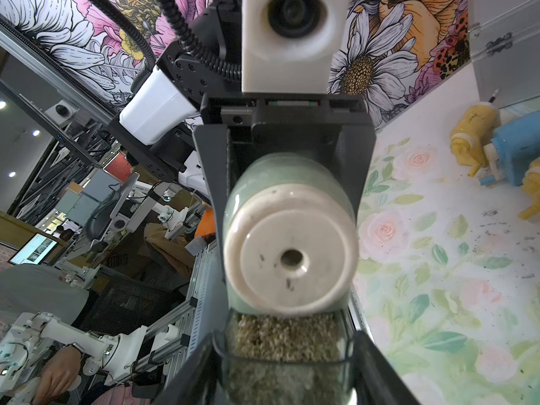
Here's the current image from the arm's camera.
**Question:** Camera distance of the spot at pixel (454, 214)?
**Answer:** around 36.9 cm

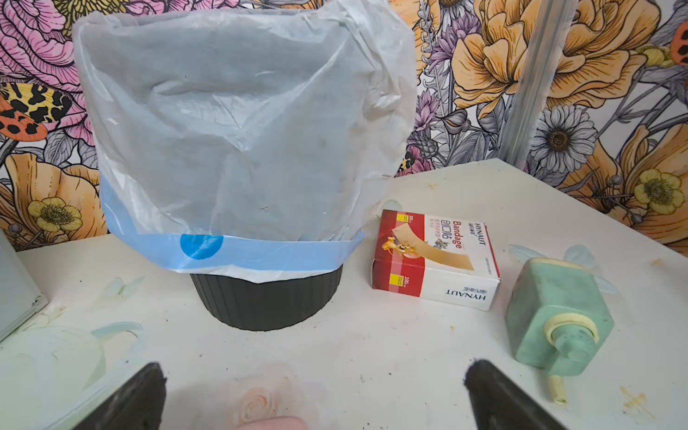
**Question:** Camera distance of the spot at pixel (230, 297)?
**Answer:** around 30.2 cm

